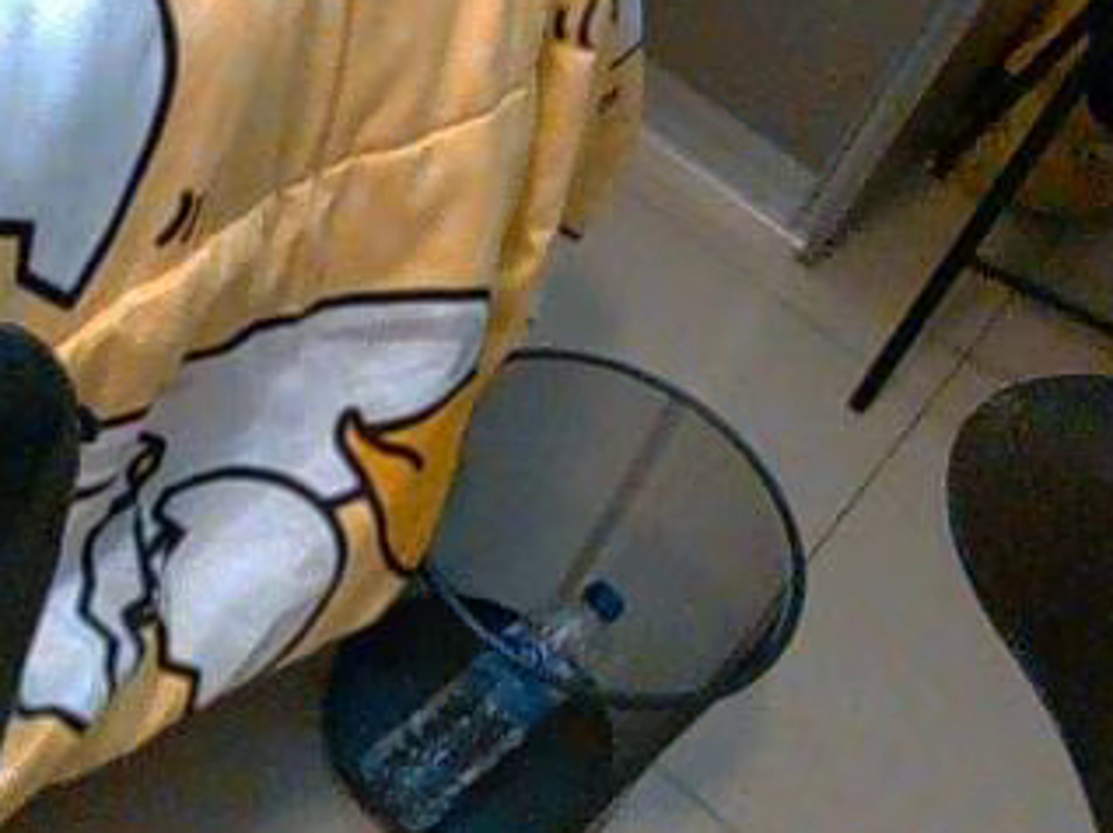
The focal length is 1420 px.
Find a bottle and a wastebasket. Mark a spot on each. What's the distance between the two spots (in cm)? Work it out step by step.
Bottle: pixel (460, 736), depth ≈ 88.8 cm
Wastebasket: pixel (607, 484), depth ≈ 91.4 cm
Difference across the image ≈ 18.1 cm
Depth difference = 91.4 - 88.8 = 2.6 cm
Distance = sqrt(difference across the image^2 + depth difference^2) = sqrt(18.1^2 + 2.6^2) = 18.3 cm
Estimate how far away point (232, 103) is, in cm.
50.1
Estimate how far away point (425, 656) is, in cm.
89.9
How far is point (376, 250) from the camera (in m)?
0.599
